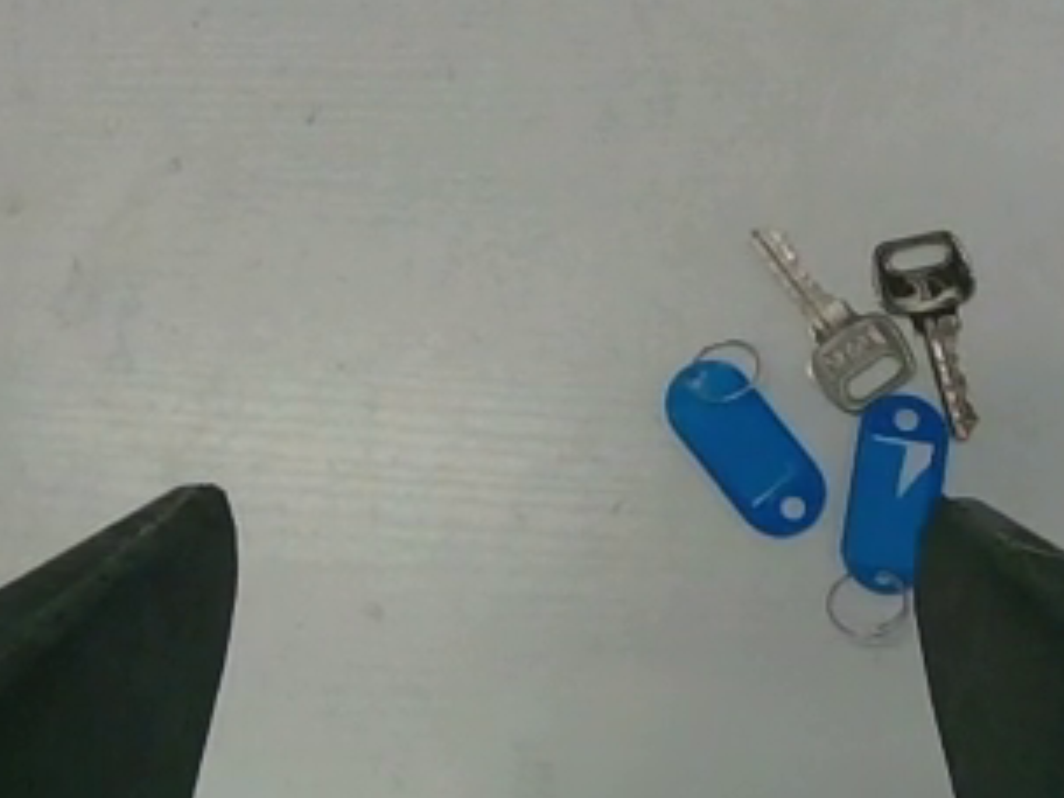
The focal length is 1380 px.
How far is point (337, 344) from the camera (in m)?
0.349
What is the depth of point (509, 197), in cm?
35.6
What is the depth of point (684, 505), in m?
0.337
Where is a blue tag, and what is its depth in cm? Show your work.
Pixel: (897, 477)
Edges: (880, 593), (909, 395)
Span in pixels = √((909 - 880)² + (593 - 395)²) = 200 px
True span ≈ 4.8 cm
Distance = focal length · true span / span in pixels = 1380 · 4.8 / 200 = 33.1 cm
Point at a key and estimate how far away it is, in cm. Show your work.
Pixel: (922, 271)
Edges: (910, 239), (974, 428)
Span in pixels = √((974 - 910)² + (428 - 239)²) = 200 px
True span ≈ 5.0 cm
Distance = focal length · true span / span in pixels = 1380 · 5.0 / 200 = 34.5 cm
